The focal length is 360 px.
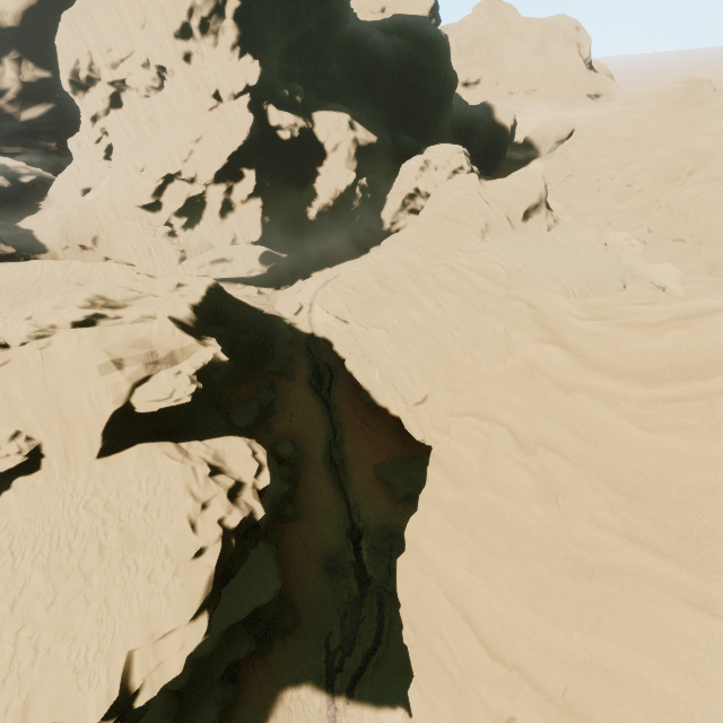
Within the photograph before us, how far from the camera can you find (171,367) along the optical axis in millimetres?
18812

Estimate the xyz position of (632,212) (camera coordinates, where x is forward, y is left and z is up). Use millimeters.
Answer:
(50438, -37749, 20727)

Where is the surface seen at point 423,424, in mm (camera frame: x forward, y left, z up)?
(30562, -5205, -5301)

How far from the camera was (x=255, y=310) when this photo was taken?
40344 mm

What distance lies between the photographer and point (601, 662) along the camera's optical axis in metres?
5.80

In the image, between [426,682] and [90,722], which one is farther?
[90,722]

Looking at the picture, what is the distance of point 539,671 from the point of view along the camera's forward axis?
6.81m

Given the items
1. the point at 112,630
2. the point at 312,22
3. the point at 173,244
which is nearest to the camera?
the point at 112,630

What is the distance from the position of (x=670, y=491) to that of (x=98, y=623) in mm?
15429

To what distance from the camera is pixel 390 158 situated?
59281 mm

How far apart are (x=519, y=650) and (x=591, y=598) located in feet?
6.12

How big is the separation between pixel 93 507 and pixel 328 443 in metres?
22.5

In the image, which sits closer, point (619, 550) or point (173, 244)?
point (619, 550)

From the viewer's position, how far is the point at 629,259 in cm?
4606

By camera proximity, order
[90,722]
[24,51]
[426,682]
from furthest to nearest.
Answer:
[24,51], [90,722], [426,682]

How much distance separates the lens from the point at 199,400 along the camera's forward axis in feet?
65.8

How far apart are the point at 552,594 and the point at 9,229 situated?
77908 millimetres

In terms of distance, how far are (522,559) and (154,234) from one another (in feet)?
182

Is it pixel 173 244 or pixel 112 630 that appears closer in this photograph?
pixel 112 630

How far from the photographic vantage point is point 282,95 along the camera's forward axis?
47938 millimetres

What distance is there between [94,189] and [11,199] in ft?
74.3

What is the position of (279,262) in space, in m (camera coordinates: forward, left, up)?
(51.22, 11.60, 14.01)

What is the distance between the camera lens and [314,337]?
142 feet
